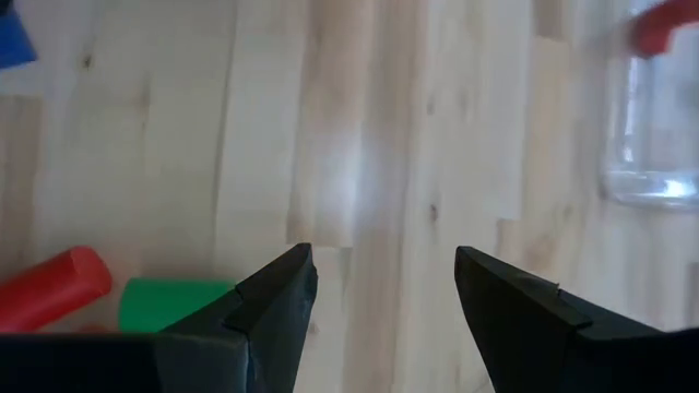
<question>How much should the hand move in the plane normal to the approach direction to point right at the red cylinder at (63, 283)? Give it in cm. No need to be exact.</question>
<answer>Left: 15 cm; down: 4 cm</answer>
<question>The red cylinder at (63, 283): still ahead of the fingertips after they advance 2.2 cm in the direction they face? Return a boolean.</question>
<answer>True</answer>
